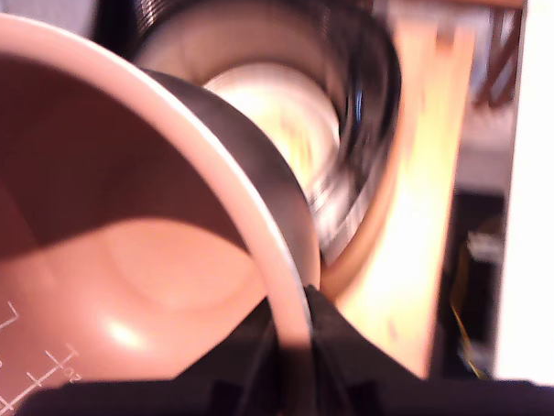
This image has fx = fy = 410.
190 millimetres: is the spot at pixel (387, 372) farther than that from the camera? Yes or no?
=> no
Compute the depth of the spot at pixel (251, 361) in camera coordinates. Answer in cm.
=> Roughly 8.7 centimetres from the viewpoint.
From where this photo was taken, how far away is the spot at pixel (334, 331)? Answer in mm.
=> I'd estimate 99 millimetres.
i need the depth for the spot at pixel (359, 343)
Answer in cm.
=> The spot at pixel (359, 343) sits about 9.2 centimetres away.
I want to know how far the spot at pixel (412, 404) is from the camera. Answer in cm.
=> The camera is 5.4 centimetres from the spot at pixel (412, 404).
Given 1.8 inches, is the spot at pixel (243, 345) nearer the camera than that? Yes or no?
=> no
